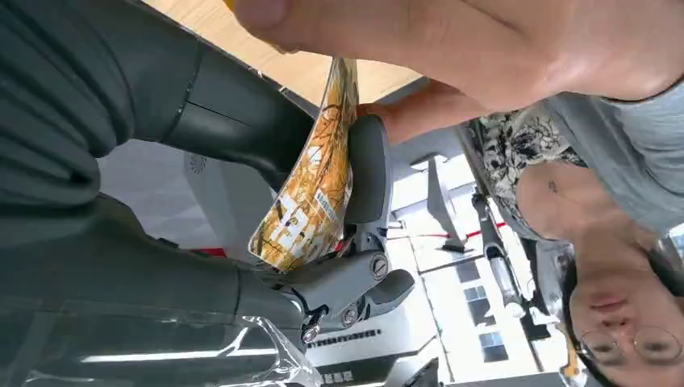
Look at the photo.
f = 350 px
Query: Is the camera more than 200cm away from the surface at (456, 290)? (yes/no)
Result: yes
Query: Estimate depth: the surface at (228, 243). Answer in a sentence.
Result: It's roughly 107.1cm from the lens.
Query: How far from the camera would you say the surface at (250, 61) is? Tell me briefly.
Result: Close to 42.3cm.
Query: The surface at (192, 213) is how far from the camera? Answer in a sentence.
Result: I'd say 328.9cm.
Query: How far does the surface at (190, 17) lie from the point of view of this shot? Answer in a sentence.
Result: Its depth is about 34.1cm.
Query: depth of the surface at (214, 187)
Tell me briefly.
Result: Close to 111.0cm.
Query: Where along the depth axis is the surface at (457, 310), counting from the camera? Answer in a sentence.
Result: The depth is 539.8cm.
